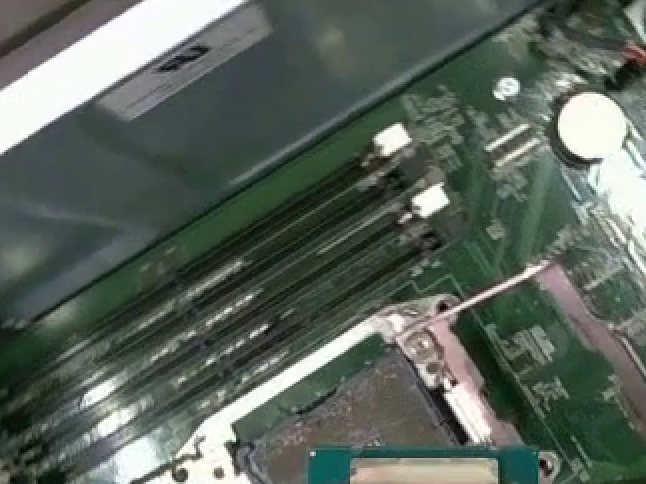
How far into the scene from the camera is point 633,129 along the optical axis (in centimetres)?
23.7

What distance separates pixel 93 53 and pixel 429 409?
6.57 inches

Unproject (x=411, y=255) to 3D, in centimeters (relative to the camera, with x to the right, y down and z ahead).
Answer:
(2.6, 0.4, 23.6)

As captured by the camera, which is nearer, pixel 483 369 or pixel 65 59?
pixel 65 59

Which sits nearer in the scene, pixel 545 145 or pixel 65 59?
pixel 65 59

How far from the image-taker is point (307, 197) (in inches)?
9.45

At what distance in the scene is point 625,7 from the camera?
0.256 m

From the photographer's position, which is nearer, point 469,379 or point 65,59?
point 65,59

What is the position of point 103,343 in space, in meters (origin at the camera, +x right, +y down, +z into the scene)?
(-0.066, 0.031, 0.244)

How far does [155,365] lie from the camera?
243 mm

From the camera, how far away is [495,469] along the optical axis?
0.154 meters

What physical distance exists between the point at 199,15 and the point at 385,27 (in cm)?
9.1

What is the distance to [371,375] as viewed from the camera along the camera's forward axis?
0.236 metres

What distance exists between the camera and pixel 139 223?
0.714 ft

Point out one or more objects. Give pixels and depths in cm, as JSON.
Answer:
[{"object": "round coin battery", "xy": [591, 121], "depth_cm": 23.3}]

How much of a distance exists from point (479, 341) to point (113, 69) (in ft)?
0.552

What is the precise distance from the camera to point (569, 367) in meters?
0.235
